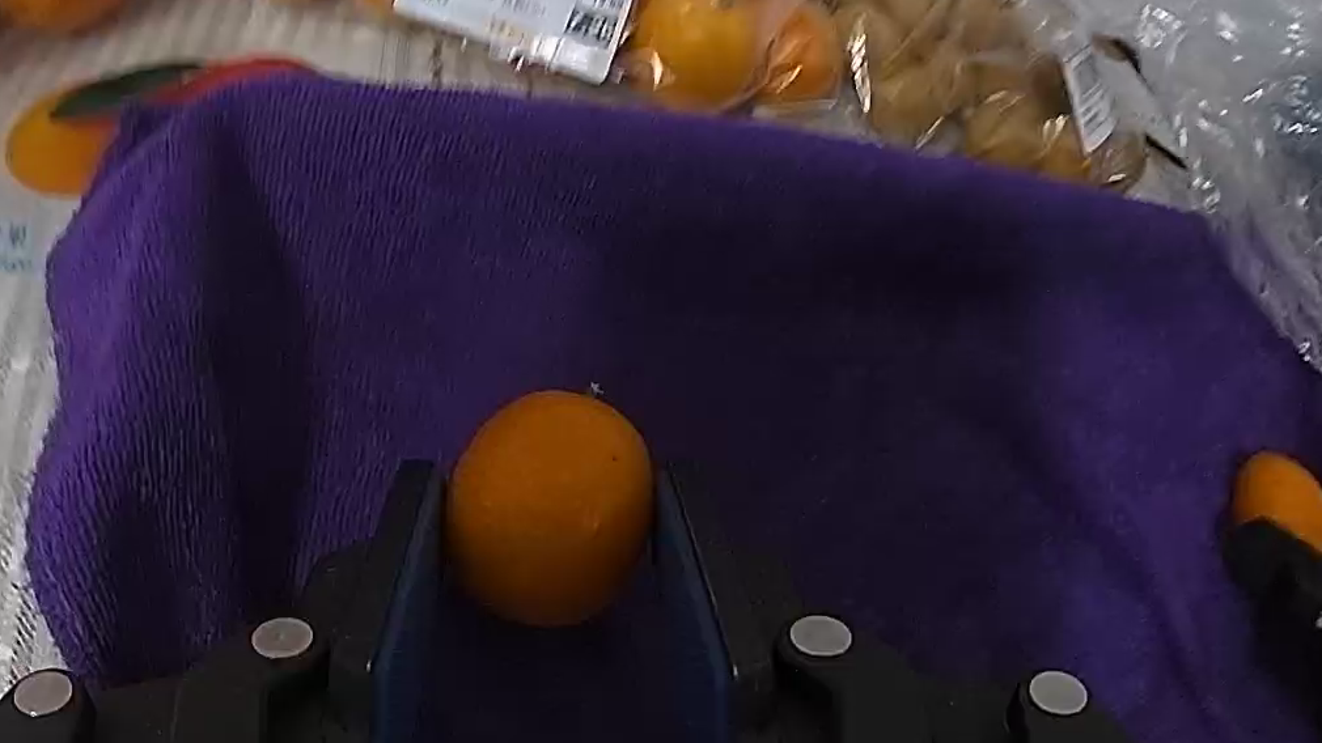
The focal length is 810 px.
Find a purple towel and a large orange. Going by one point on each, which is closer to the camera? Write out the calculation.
Purple towel: at (986, 402), depth ≈ 16.7 cm
Large orange: at (549, 508), depth ≈ 10.7 cm
Depths: 10.7 < 16.7
Closer to the camera: large orange
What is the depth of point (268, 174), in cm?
13.7
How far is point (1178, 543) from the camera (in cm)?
15.3
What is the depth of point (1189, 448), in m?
0.17
